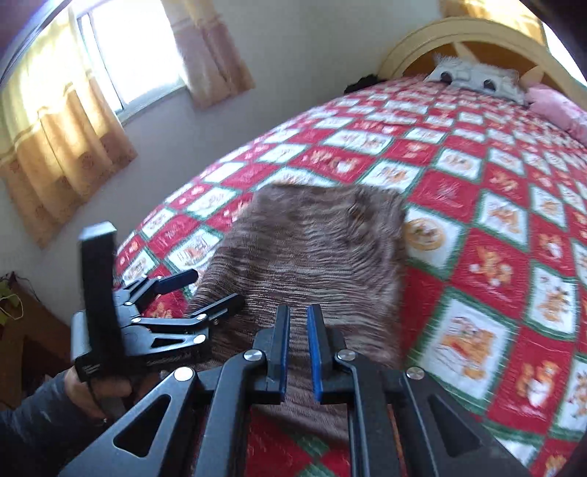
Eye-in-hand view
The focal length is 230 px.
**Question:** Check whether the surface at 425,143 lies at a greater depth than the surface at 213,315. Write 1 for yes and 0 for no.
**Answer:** 1

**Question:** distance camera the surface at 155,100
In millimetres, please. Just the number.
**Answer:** 869

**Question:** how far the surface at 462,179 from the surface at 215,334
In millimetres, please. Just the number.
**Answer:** 376

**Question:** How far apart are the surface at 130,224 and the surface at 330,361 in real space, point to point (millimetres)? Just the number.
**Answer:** 1340

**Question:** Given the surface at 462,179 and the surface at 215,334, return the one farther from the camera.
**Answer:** surface at 462,179

